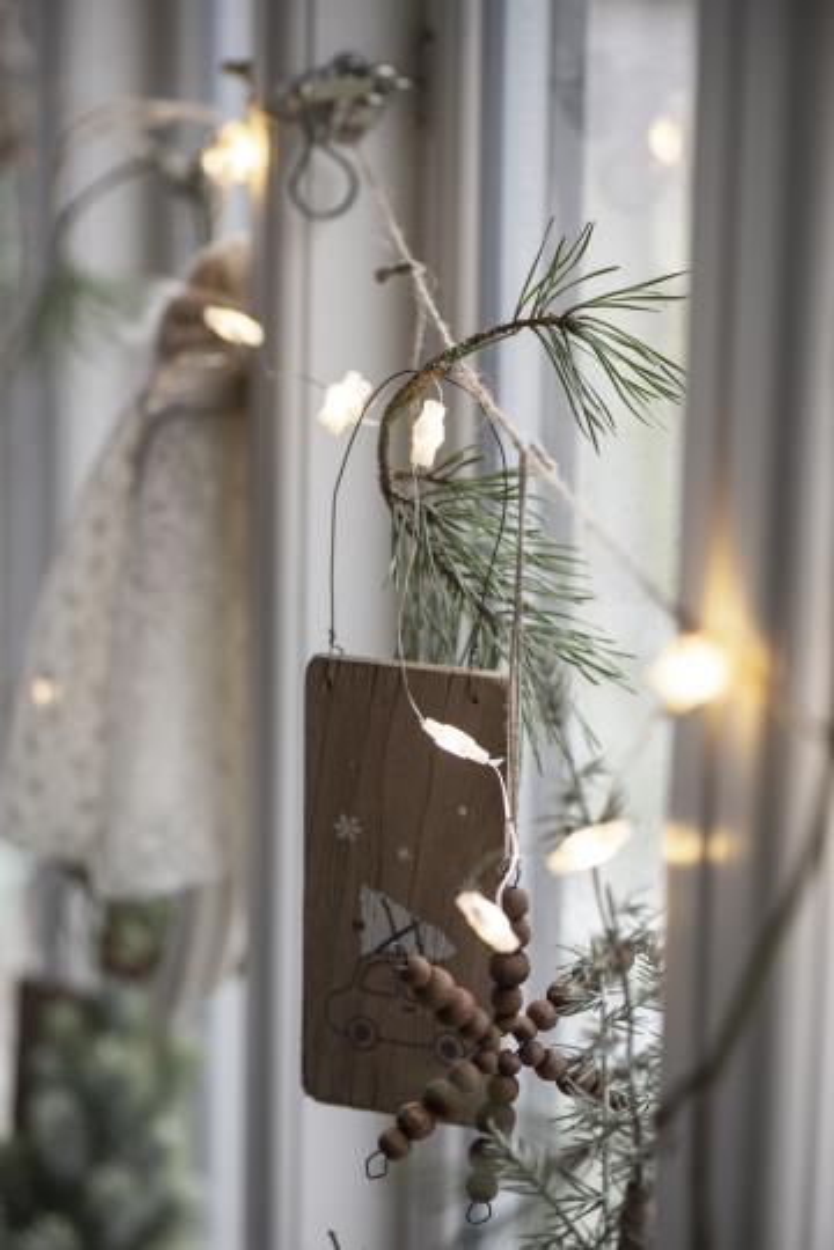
Of the spot at (295, 193) and the wooden bead garland at (485, 1056), the more distant from the viewpoint is the spot at (295, 193).
Taking depth into account, the small light bulb at (589, 846) and the wooden hanging sign at (392, 869) are 0.080 m apart.
Measured from the camera, the closer of the small light bulb at (589, 846) and the spot at (413, 89) is the small light bulb at (589, 846).
